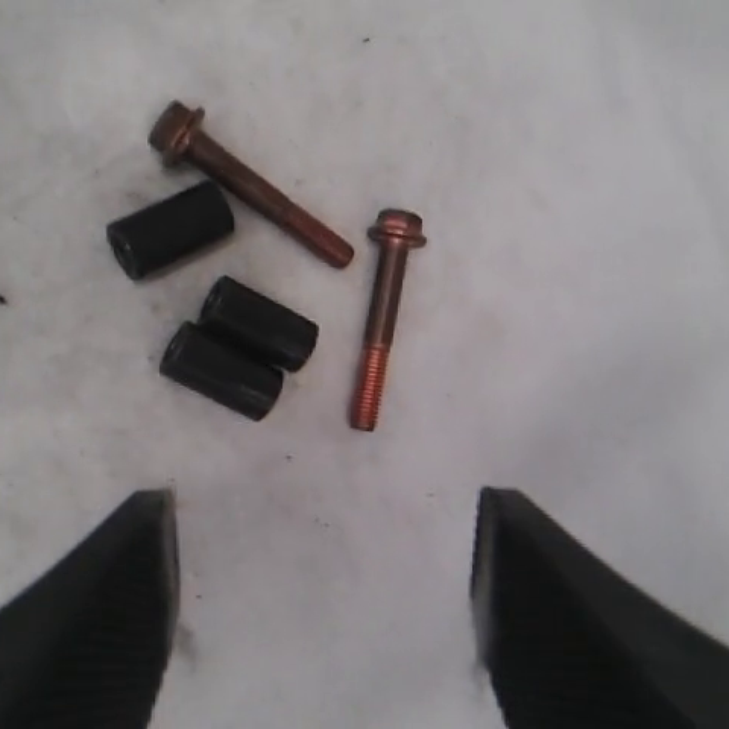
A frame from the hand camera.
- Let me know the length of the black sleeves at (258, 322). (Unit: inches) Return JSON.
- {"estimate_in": 1.4}
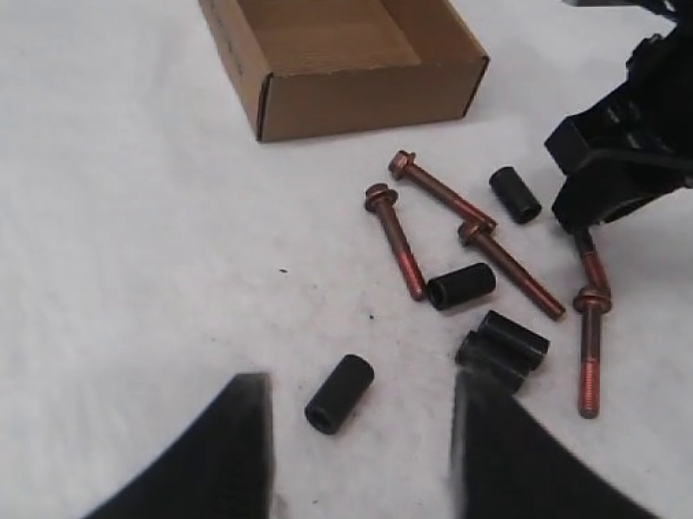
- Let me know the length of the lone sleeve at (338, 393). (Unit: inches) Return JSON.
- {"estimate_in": 1.5}
